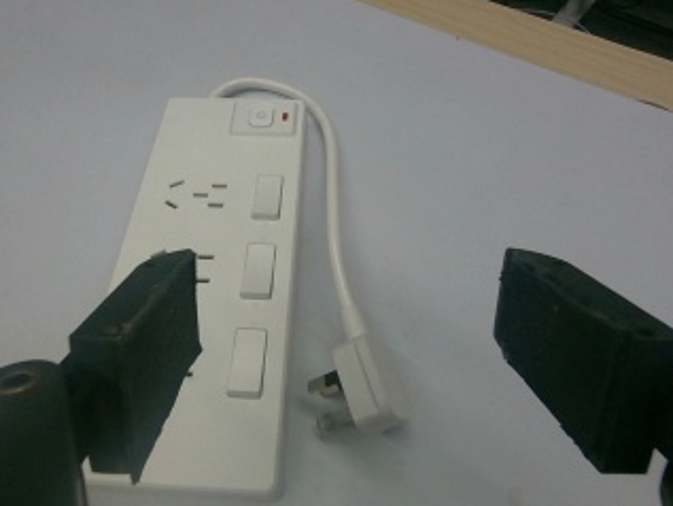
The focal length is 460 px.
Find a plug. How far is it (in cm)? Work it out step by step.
Pixel: (364, 381)
Edge pixels: (340, 346), (368, 431)
Size in the image = sqrt((368 - 340)**2 + (431 - 346)**2) = 89 px
Actual size ~ 3.4 cm
Depth = focal length * actual size / size in the image = 460 * 3.4 / 89 = 17.6 cm
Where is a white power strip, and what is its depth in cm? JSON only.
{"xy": [217, 207], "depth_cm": 23.7}
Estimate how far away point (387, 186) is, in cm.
27.3
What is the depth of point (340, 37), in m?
0.353
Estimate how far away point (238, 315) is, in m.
0.204
